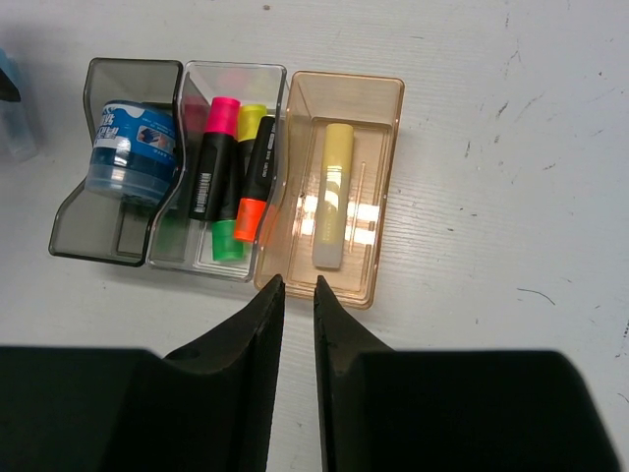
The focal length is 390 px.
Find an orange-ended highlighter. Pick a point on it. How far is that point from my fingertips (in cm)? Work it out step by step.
Where the fingertips would meet: pixel (298, 284), depth ≈ 14.9 cm
Orange-ended highlighter: pixel (258, 181), depth ≈ 30.3 cm
Forward = object depth - fingertip depth = 30.3 - 14.9 = 15.4 cm
Right of the fingertips ≈ -3.8 cm
Down from the fingertips ≈ -6.4 cm
Total distance = √(forward² + right² + down²) = √(15.4² + (-3.8)² + (-6.4)²) = 17.1 cm
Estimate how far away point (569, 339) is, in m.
0.283
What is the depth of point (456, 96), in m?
0.321
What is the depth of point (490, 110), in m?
0.315
